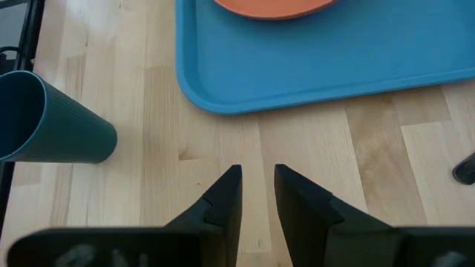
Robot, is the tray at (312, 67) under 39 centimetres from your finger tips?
Yes

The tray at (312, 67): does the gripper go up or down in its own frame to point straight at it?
Go up.

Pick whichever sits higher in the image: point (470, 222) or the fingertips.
In the image, the fingertips appear higher than point (470, 222).

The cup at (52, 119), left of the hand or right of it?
My answer: left.

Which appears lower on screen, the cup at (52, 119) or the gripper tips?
In the camera image, the gripper tips appear lower than the cup at (52, 119).

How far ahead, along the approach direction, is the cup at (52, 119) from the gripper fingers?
That'd be 9.6 centimetres.

